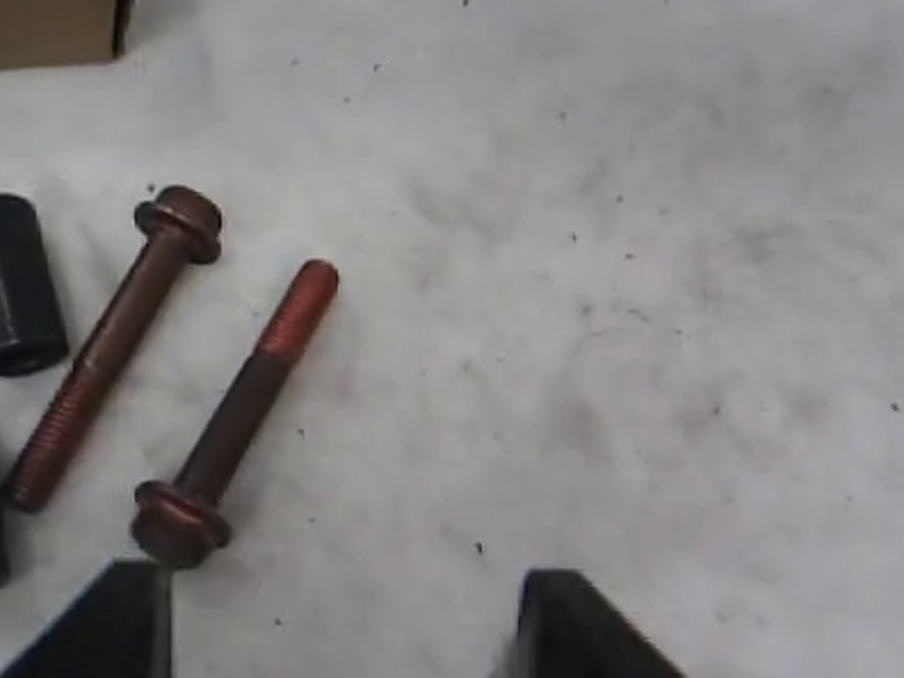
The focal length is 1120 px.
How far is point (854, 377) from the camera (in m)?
0.271
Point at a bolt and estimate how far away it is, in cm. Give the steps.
Position in the image: (179, 222)
Edges: (5, 481), (201, 198)
Size in pixels = sqrt((201 - 5)^2 + (481 - 198)^2) = 344 px
Actual size: about 6.9 cm
Depth = focal length * actual size / size in pixels = 1120 * 6.9 / 344 = 22.5 cm
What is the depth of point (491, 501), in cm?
23.8
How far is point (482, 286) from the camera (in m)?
0.257
